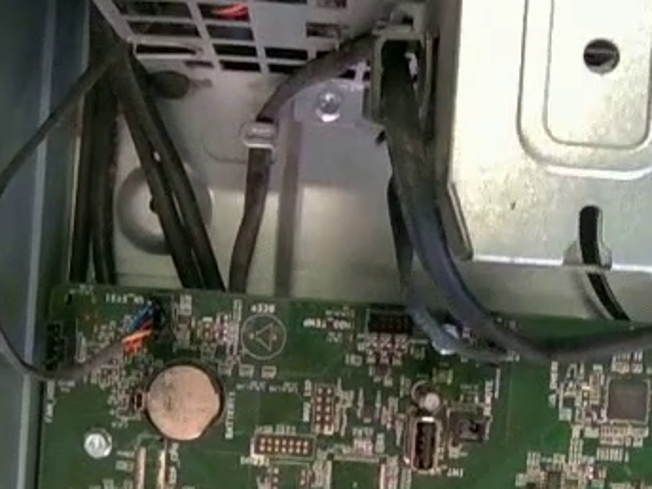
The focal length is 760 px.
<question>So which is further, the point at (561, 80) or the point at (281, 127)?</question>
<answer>The point at (281, 127).</answer>
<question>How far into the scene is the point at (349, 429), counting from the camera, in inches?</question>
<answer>8.1 in.</answer>
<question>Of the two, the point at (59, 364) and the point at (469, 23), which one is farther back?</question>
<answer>The point at (59, 364).</answer>
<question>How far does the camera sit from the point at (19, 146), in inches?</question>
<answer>7.4 in.</answer>
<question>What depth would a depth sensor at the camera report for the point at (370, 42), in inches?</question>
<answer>6.8 in.</answer>
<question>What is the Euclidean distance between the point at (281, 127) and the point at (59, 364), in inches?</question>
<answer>3.6 in.</answer>
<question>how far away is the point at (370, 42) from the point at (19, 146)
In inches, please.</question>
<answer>3.5 in.</answer>
